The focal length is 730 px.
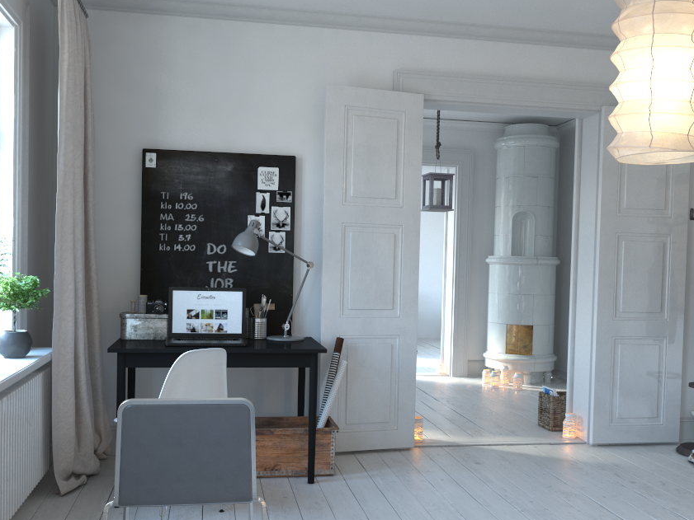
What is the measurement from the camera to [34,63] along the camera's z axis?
400 centimetres

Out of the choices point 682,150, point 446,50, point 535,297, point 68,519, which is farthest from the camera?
point 535,297

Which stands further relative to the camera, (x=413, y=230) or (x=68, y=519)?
(x=413, y=230)

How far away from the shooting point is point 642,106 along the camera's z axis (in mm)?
2251

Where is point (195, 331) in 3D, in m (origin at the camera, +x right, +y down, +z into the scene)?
(-0.88, 0.42, 4.25)

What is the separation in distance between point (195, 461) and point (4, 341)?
1.52 metres

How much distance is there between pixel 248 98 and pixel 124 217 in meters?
1.09

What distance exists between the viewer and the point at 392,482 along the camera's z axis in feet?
13.4

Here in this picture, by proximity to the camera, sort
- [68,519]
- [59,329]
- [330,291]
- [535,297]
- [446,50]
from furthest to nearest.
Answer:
[535,297] > [446,50] > [330,291] > [59,329] > [68,519]

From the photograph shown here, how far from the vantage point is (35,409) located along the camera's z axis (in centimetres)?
349

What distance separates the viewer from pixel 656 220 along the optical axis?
5.12m

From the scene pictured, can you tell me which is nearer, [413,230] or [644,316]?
[413,230]

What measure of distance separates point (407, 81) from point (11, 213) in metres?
2.58

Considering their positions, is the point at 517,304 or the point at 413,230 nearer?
the point at 413,230

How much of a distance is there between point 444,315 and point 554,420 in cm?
295

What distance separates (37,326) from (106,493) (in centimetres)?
104

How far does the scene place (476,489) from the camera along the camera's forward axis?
4.00 meters

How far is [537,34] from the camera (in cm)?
495

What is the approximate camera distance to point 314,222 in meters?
4.77

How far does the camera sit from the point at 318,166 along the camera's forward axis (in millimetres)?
4774

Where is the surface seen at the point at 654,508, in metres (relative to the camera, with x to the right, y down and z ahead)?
(1.60, 1.29, 3.77)

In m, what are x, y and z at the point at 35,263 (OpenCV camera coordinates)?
(-1.74, 0.02, 4.06)

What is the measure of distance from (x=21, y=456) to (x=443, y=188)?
4.15 metres
